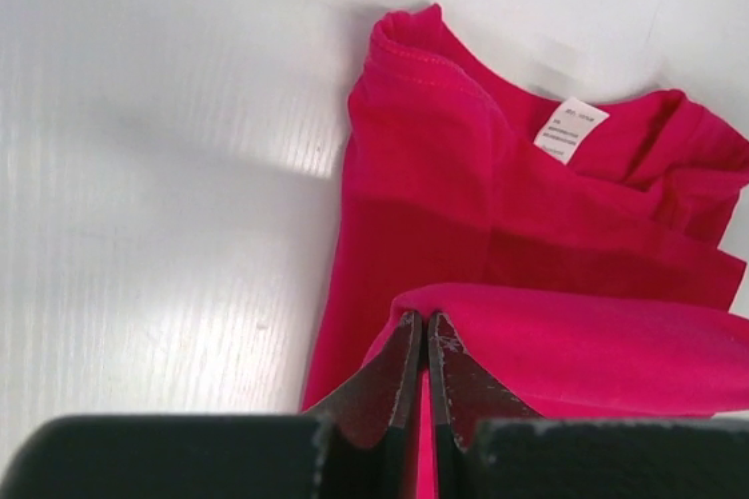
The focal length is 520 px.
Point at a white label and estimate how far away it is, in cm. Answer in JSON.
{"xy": [574, 119], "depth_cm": 25.5}
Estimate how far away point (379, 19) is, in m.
0.207
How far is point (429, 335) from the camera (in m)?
0.123
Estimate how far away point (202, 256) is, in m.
0.214
